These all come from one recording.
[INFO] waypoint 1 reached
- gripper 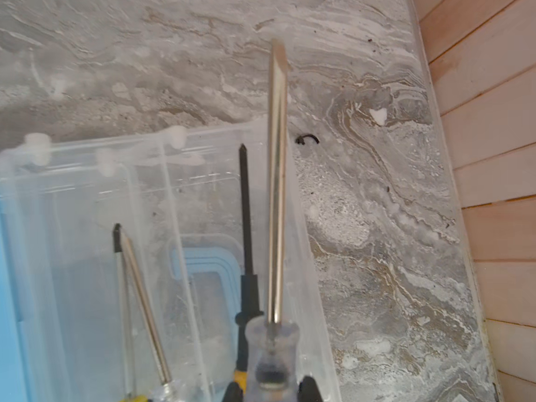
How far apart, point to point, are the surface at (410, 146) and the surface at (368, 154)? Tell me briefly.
It comes to 2.1 in.

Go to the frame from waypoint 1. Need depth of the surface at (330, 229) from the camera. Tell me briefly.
It's roughly 11.9 in from the lens.

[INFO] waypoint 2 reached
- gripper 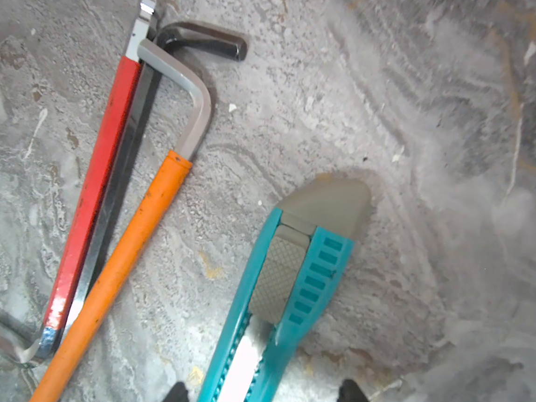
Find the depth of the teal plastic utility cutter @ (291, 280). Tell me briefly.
Looks like 4.4 in.

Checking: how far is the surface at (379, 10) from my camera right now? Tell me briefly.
Maybe 5.1 in.

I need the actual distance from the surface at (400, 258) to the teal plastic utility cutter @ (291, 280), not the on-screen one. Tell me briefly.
Somewhere around 1.7 in.

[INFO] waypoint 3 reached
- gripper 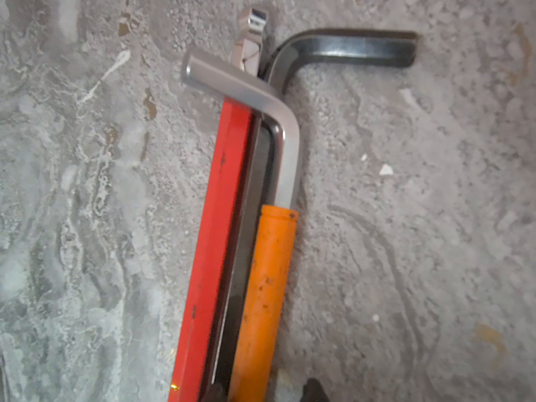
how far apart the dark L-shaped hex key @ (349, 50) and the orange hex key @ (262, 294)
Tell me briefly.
Around 3.0 in, point to point.

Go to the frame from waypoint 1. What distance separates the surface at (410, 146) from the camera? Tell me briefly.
Depth: 13.6 in.

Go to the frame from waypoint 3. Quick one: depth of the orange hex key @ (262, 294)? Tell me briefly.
That's 3.6 in.

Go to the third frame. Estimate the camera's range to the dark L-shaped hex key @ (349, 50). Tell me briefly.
Depth: 3.9 in.

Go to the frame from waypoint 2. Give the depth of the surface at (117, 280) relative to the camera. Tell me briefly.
Maybe 5.4 in.

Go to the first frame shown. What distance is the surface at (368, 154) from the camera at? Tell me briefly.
Looks like 13.0 in.

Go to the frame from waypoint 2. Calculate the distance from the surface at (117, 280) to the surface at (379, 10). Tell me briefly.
6.0 in or so.

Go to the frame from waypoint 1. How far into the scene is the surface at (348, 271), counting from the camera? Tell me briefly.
Maybe 11.9 in.

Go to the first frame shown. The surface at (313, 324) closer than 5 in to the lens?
no

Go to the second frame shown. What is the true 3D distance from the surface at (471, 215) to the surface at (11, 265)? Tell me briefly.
About 8.9 in, straight-line.

